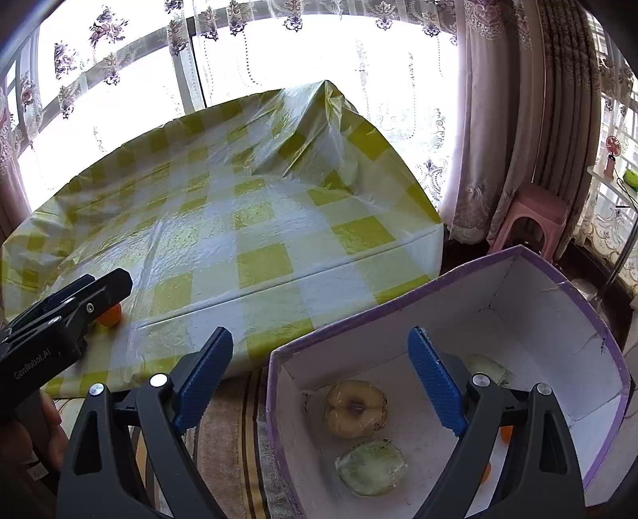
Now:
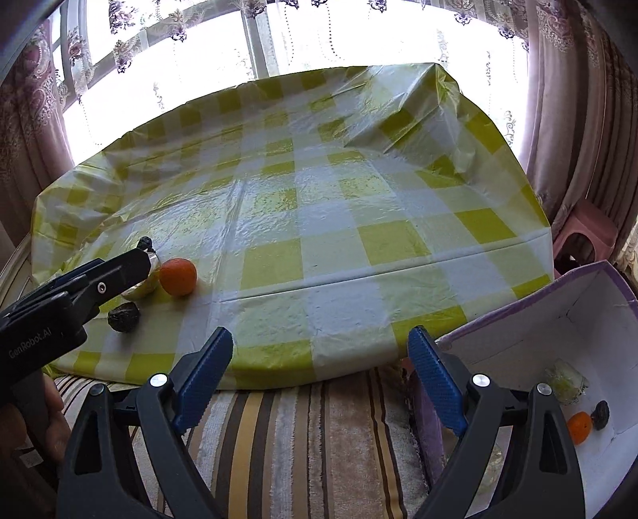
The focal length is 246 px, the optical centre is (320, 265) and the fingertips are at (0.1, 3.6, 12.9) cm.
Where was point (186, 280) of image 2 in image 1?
[115, 314]
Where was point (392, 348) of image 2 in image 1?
[245, 358]
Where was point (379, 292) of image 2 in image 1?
[241, 311]
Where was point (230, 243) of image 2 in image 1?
[146, 279]
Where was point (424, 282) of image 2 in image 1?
[281, 299]
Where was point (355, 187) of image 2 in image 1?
[247, 216]
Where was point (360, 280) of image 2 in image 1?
[229, 302]
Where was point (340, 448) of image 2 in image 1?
[209, 436]
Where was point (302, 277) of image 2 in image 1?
[189, 304]
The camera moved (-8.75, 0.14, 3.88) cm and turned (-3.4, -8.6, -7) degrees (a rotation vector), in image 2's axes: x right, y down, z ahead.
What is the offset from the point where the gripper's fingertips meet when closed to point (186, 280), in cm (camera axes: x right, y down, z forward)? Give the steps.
Same point in image 1: (115, 314)
Lens distortion: too large to triangulate
Depth by eye ≈ 19.8 cm
Right of the camera ≈ -12.1 cm
Down from the camera ≈ 1.4 cm
Offset = (right, down, depth) - fingertips = (-12.1, 1.4, 19.8) - (0.1, 3.6, 12.9) = (-12.2, -2.2, 6.9) cm
Between the fingers? no
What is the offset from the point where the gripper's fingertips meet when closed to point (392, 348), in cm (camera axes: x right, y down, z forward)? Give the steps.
Same point in image 1: (245, 358)
Lens distortion: too large to triangulate
Depth by eye ≈ 15.3 cm
Right of the camera ≈ 4.8 cm
Down from the camera ≈ 5.6 cm
Offset = (right, down, depth) - fingertips = (4.8, 5.6, 15.3) - (0.1, 3.6, 12.9) = (4.7, 2.0, 2.4) cm
Between the fingers? no
